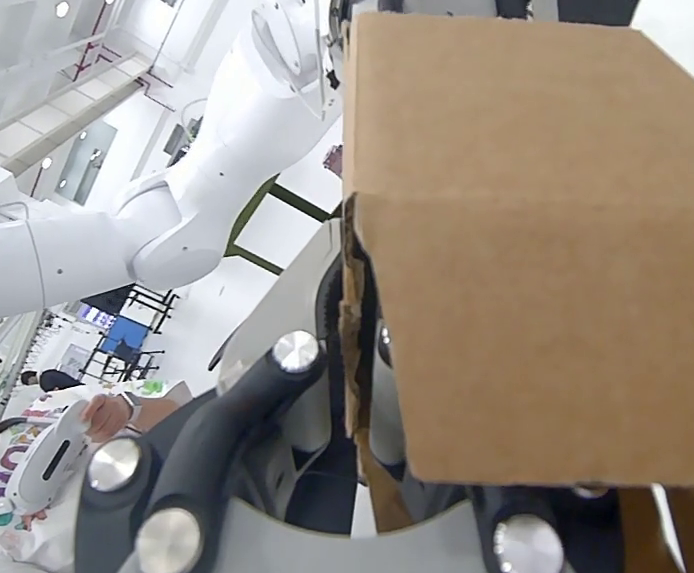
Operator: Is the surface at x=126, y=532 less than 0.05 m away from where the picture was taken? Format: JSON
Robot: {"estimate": false}
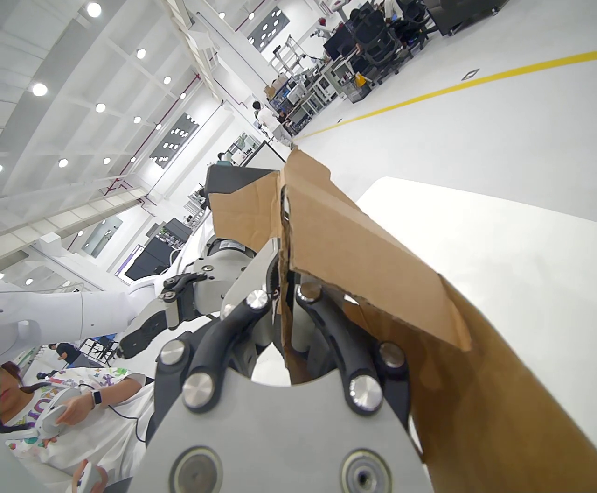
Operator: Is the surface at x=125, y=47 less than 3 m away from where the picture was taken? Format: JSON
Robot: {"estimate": false}
